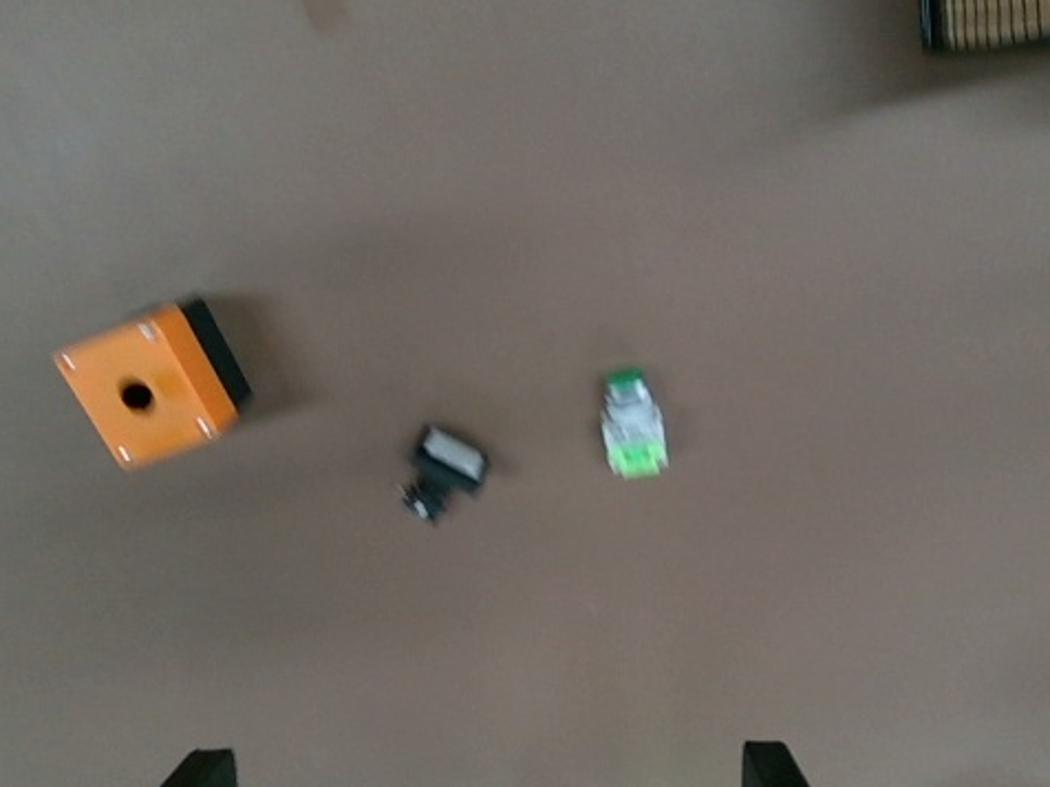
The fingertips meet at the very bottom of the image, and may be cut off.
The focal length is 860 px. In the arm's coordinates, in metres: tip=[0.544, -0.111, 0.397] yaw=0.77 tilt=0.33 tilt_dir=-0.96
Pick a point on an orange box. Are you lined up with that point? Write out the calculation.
Orange box: pixel (157, 382)
Where the gripper would land: (567, 278)
Gap right in the image: about -0.241 m
Gap up in the image: about -0.046 m
Image right, in the arm's axes = (cos(yaw), sin(yaw)) = (cos(0.77), sin(0.77)) = (0.718, 0.696)
Image up, in the arm's axes = (-sin(yaw), cos(yaw)) = (-0.696, 0.718)
Move = gap right * image right + gap up * image up = -0.241 * (0.718, 0.696) + (-0.046) * (-0.696, 0.718) = (-0.141, -0.201) m
Goal = tip + move = (0.544, -0.111) + (-0.141, -0.201) = (0.403, -0.312) m
Length of the move = sqrt((-0.141)^2 + (-0.201)^2) = 0.246 m
Lined up (within 0.02 m)? 0.246 >= 0.02, so no
